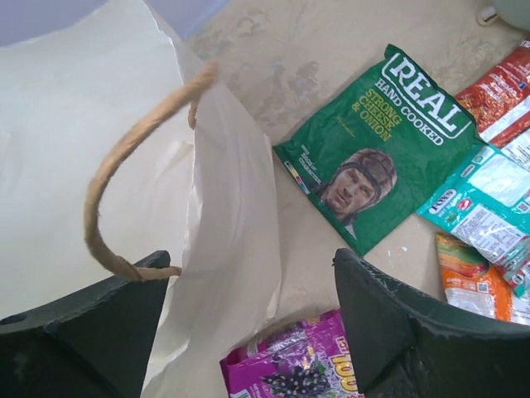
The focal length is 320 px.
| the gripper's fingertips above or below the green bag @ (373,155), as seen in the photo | below |
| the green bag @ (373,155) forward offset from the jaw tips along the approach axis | 10.5 in |
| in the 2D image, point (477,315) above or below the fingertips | below |
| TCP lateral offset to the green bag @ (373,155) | 6.1 in right |
